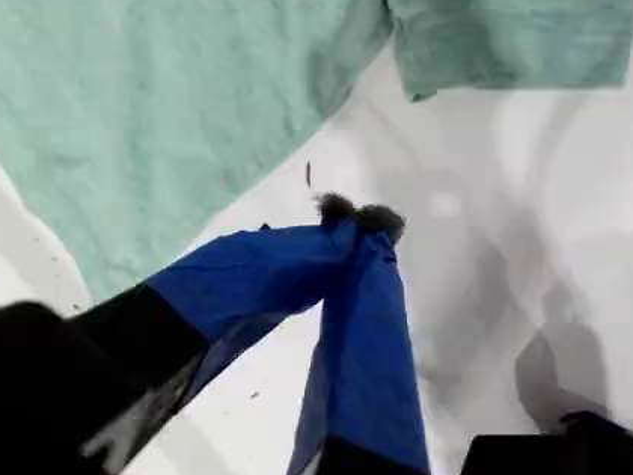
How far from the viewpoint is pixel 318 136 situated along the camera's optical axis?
281 millimetres

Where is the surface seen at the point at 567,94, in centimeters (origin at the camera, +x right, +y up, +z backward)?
(8.2, 4.7, -24.3)

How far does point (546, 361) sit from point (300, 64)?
14.4 centimetres

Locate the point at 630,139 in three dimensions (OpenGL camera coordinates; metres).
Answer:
(0.102, 0.032, -0.241)

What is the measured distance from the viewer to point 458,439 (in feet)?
1.00

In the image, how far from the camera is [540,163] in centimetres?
25.4

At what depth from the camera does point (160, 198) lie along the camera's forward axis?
12.24 inches

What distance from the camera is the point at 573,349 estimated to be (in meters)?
0.27

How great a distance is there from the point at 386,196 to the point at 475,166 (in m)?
0.04

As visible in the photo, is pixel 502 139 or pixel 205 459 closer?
pixel 502 139

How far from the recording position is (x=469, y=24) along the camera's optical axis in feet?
0.81

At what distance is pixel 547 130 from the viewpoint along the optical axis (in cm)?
24.9

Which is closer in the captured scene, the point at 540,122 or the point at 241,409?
the point at 540,122

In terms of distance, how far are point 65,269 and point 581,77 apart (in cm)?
24.1

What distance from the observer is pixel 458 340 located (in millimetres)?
288

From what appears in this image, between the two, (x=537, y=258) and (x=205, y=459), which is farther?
(x=205, y=459)

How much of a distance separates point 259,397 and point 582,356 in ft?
0.47

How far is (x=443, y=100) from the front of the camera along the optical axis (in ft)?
0.85

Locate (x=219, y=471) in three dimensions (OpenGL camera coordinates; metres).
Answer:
(-0.049, -0.117, -0.366)

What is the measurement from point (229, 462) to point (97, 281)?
10.9 cm
